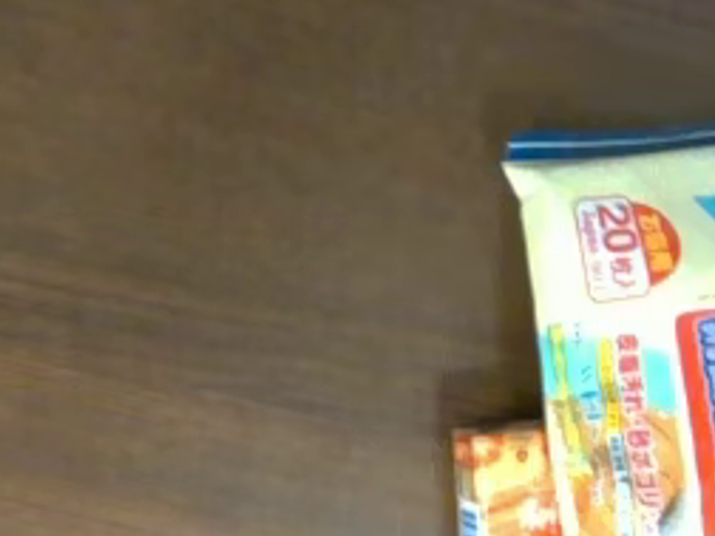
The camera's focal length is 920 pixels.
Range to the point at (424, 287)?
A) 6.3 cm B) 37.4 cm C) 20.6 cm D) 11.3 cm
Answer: B) 37.4 cm
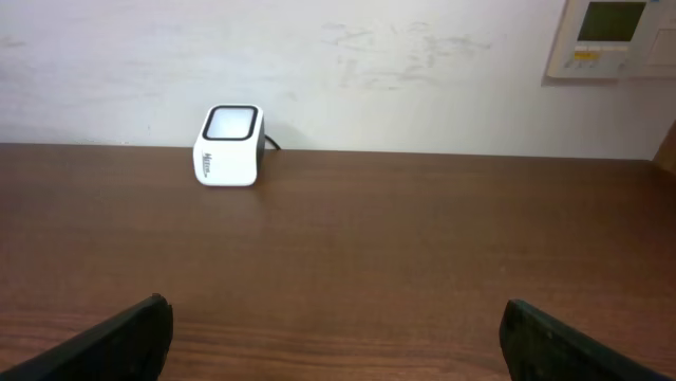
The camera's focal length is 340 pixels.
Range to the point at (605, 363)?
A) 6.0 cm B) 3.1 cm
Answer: A) 6.0 cm
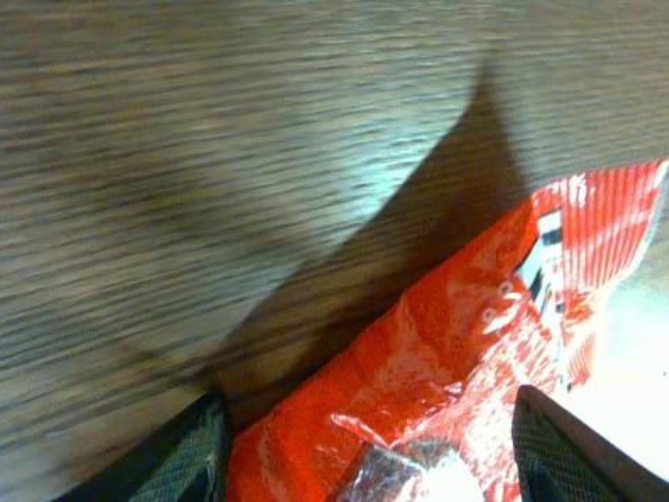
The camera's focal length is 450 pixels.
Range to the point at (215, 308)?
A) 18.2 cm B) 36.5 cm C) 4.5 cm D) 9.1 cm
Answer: D) 9.1 cm
